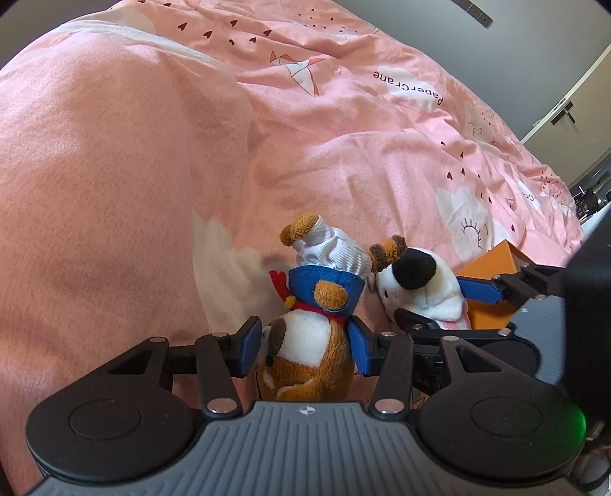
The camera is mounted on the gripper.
please estimate depth for the dog toy at (x=309, y=343)

12.5 cm.

5 cm — is the point at (x=299, y=387) closer than that to the camera? True or false?

False.

Could you tell me how far apart the point at (x=299, y=387) and the point at (x=318, y=173) really are?

20.1 cm.

Farther one, the point at (x=318, y=173) or the point at (x=357, y=355)?

The point at (x=318, y=173).

How far apart are the dog toy at (x=309, y=343) and the point at (x=384, y=263) in real space, point to point?

7.3 cm.

Looking at this photo, is the point at (x=384, y=263) farther from the camera than the point at (x=204, y=49)? True or false?

False.

